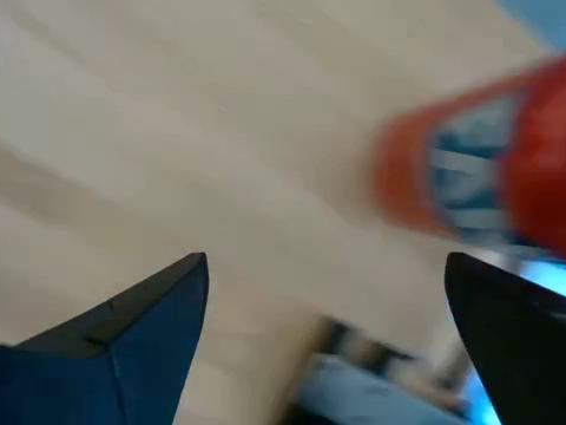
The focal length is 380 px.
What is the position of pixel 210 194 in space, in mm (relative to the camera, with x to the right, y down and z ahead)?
(-35, -9, 189)

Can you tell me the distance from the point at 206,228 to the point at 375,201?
0.089m

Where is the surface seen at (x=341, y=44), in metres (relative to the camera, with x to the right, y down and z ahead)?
(0.030, -0.086, 0.194)

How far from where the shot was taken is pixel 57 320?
319 mm

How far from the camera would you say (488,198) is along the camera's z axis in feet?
0.361

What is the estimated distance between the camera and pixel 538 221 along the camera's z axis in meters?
0.097

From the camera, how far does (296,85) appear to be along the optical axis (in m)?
0.192

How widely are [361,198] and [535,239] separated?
0.105m

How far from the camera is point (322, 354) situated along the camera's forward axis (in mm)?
354

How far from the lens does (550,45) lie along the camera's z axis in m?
0.213

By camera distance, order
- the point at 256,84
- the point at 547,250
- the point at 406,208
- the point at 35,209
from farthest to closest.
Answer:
the point at 35,209, the point at 256,84, the point at 406,208, the point at 547,250

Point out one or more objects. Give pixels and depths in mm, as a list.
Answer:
- red can [530,165]: 95 mm

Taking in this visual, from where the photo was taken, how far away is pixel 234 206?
0.191 meters

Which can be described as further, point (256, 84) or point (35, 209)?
point (35, 209)

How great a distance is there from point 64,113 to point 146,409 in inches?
5.94

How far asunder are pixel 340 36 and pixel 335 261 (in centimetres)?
11.6

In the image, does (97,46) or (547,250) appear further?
(97,46)

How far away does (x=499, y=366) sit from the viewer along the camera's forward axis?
0.084 meters
